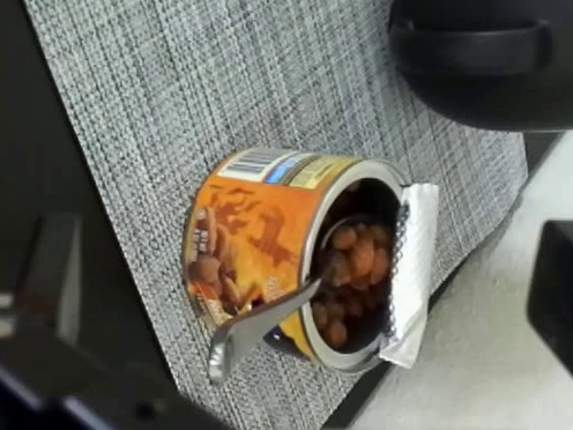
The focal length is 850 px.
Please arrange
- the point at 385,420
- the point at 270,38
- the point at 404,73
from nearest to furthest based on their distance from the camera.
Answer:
the point at 270,38 → the point at 404,73 → the point at 385,420

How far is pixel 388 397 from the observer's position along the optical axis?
493 mm

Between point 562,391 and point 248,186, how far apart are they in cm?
22.9

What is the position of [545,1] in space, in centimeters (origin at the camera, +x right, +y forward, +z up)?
(10.9, 38.0, 9.2)

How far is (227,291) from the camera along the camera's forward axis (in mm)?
335

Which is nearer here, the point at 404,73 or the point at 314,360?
the point at 314,360

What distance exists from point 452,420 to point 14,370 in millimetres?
397

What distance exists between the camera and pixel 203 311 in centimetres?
35.5

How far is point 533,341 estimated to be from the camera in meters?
0.506

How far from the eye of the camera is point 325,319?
35.3cm

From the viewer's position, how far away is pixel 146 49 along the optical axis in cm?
31.6

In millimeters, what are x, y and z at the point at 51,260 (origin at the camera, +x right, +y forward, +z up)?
(-37, 132, -7)

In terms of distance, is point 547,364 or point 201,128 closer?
point 201,128

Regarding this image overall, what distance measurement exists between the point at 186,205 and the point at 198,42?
67 mm

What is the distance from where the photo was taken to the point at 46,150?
0.287 m

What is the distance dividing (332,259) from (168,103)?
0.301 ft

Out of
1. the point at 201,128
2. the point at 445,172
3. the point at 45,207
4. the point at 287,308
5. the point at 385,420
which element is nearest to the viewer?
the point at 45,207

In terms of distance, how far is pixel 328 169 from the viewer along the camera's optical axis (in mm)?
330

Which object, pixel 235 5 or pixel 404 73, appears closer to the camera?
pixel 235 5

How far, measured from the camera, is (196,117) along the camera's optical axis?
0.345 meters

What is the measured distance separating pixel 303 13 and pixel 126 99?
0.373 feet

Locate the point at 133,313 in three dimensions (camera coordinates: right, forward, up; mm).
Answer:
(-61, 333, -39)

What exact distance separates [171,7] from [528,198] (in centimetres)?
35.9
